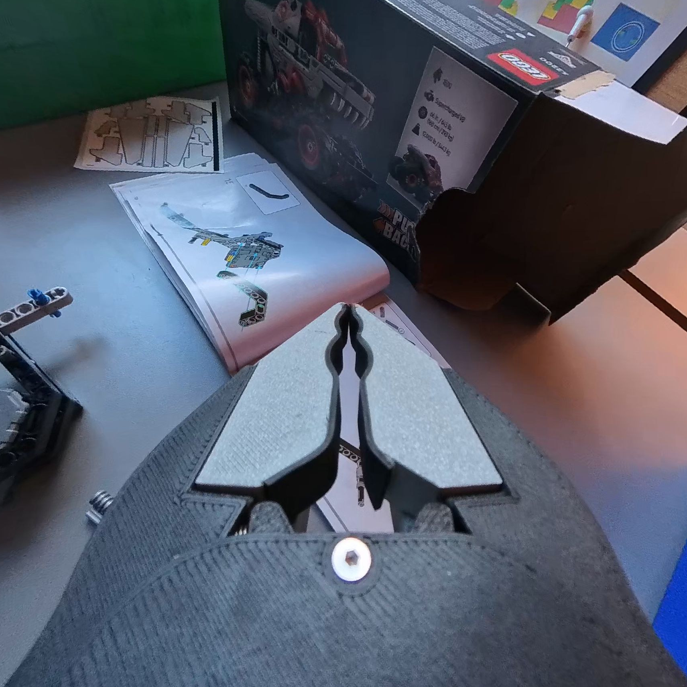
What is the Euclidean distance between the surface at x=59, y=61 and the surface at x=526, y=261?
[A] 0.184 meters
[B] 0.398 meters
[C] 0.862 meters
[D] 0.085 meters
Answer: B
Which has the larger depth value, the surface at x=207, y=87 or the surface at x=526, y=261?
[A] the surface at x=207, y=87
[B] the surface at x=526, y=261
Answer: A
Compared with the surface at x=238, y=497, is the surface at x=259, y=112 closer to the camera?
[A] No
[B] Yes
Answer: A
Tell me the distance between the surface at x=517, y=375 and the surface at x=535, y=422.
[A] 0.035 meters
[B] 0.053 meters
Answer: A
